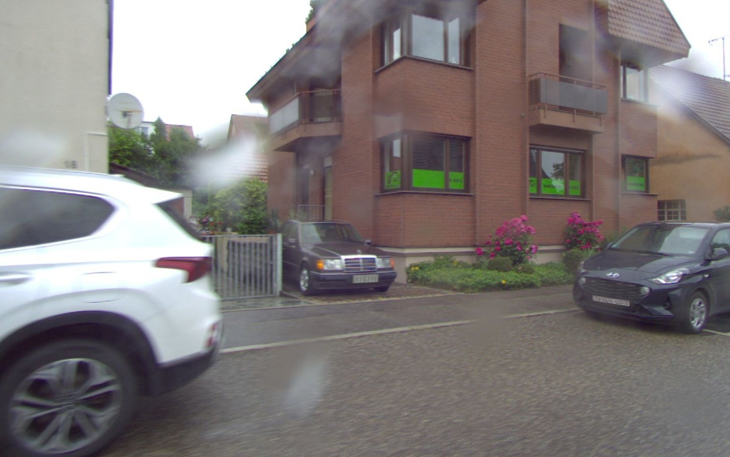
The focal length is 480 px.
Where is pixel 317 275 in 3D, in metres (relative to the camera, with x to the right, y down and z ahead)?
(-0.83, 0.80, 8.66)

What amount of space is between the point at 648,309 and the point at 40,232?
6843mm

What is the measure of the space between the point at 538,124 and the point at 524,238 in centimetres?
322

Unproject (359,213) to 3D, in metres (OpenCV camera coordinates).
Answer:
(-0.13, -0.39, 12.92)

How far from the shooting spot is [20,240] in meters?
2.84

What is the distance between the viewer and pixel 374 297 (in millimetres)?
8622

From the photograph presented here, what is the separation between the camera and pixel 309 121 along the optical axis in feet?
57.7

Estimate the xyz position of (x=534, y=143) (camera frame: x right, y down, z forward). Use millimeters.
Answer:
(4666, -2247, 13196)

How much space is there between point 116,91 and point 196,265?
668 centimetres

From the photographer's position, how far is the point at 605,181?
1438 cm

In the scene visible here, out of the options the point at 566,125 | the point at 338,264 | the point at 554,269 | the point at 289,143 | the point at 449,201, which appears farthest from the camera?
the point at 289,143

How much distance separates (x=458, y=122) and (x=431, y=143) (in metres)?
4.30

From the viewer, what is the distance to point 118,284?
2980 millimetres

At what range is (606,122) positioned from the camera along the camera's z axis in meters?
14.4

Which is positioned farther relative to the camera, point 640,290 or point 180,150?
point 180,150

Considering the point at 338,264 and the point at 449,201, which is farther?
the point at 449,201

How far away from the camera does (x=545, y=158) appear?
1517cm

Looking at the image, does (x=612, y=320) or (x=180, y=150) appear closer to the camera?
(x=612, y=320)

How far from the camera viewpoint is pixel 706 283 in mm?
6544

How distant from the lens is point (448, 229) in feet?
38.5

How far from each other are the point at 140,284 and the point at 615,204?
14536mm

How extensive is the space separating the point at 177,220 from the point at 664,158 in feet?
69.9

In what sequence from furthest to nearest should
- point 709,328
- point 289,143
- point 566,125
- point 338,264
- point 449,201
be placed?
point 289,143, point 566,125, point 449,201, point 338,264, point 709,328
